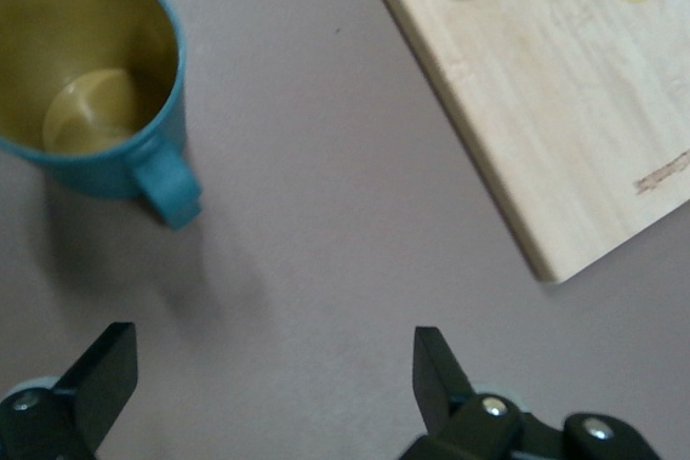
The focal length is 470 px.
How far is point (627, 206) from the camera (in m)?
0.301
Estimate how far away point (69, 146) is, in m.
0.252
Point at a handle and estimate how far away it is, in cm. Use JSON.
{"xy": [160, 169], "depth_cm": 17.6}
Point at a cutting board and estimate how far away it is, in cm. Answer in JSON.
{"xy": [559, 77], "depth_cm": 31.1}
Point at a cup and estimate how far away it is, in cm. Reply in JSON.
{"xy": [63, 52], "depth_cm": 22.8}
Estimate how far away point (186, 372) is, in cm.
24.0
